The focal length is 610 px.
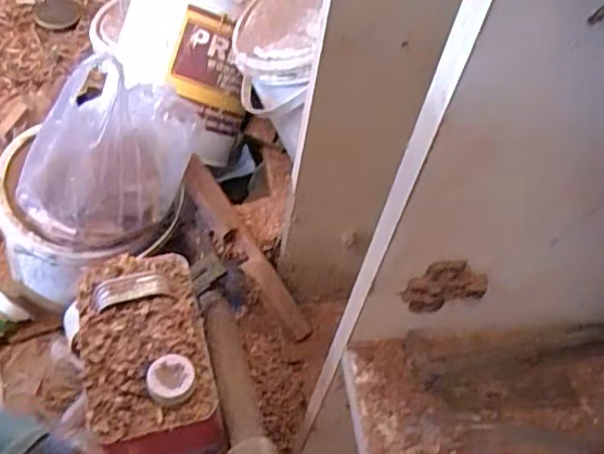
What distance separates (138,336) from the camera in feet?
1.702

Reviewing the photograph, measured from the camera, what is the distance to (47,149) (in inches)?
23.35

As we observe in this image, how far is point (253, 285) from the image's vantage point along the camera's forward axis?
2.205 ft

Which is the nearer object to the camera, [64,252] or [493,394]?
[493,394]

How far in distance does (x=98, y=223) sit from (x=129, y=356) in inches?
7.69

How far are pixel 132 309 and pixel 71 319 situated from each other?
10.83 inches

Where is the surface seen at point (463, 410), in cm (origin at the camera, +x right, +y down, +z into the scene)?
(10.0, 11.4, 39.0)

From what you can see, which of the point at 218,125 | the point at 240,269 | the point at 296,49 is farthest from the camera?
the point at 218,125

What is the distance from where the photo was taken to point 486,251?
1.153 feet

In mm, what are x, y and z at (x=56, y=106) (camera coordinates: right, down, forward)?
(-232, -113, 563)

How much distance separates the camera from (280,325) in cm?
69.7

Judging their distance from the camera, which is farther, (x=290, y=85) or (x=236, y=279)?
(x=236, y=279)

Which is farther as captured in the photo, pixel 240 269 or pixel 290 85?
pixel 240 269

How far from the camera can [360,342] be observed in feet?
1.329

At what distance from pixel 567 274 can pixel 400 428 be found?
13.3cm

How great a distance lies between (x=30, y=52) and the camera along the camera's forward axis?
4.052ft

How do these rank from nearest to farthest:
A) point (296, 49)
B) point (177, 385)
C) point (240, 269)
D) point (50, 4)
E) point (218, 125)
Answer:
point (177, 385) < point (296, 49) < point (240, 269) < point (218, 125) < point (50, 4)

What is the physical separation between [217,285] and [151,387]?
0.220m

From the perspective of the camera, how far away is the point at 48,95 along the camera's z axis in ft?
3.786

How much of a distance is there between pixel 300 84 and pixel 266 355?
0.300m

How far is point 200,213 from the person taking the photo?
2.165 feet

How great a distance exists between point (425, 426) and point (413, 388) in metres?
0.024

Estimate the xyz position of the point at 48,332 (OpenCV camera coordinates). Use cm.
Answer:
(-34.3, 14.3, 79.8)
